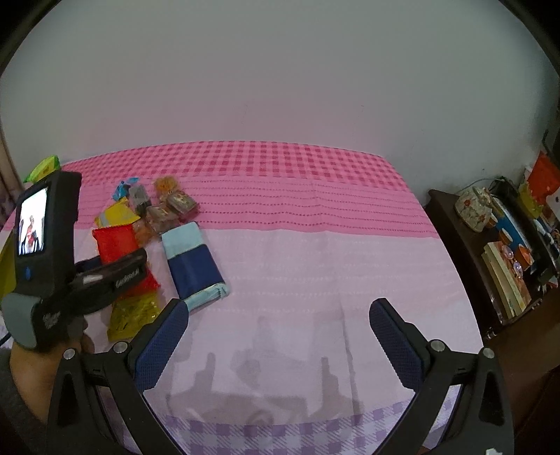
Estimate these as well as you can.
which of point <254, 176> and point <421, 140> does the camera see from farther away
Point <421, 140>
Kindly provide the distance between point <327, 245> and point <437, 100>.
~52.7 cm
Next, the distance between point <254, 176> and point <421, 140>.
~48.6 cm
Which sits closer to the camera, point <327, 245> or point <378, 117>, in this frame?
Point <327, 245>
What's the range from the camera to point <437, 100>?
~37.0 cm
